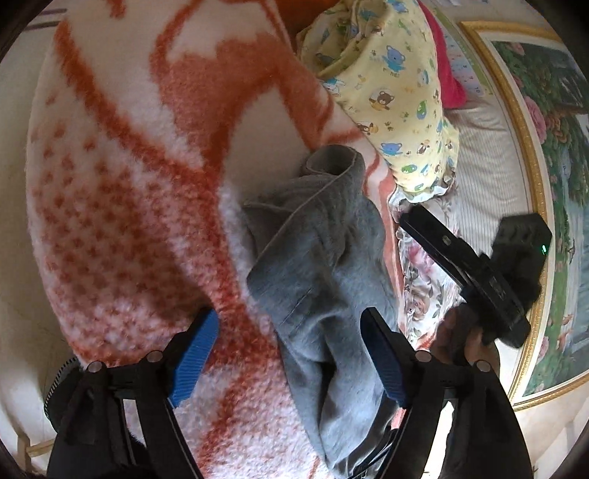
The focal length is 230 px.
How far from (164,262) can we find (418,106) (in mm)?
335

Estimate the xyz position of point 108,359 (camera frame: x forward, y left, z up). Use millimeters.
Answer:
(74, 92, -59)

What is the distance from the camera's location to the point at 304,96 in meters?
0.192

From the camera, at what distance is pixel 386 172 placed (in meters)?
0.361

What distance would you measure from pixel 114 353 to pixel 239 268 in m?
0.090

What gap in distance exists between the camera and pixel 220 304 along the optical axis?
0.407ft

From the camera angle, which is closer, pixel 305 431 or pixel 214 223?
pixel 214 223

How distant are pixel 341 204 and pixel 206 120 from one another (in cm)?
9.5

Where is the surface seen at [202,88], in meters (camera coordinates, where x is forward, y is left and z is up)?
(0.115, 0.058, 0.097)

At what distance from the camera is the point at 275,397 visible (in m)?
0.143

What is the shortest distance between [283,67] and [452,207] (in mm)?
513

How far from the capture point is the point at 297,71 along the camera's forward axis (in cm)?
17.8

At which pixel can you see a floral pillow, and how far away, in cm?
(424, 281), 48.1 cm

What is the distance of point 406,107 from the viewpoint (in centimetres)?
23.7

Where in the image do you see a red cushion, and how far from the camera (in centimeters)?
(446, 79), 40.2 centimeters

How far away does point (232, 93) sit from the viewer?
0.133 m

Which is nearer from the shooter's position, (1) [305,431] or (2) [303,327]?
(2) [303,327]

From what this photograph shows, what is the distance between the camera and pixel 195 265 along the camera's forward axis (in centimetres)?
11.5
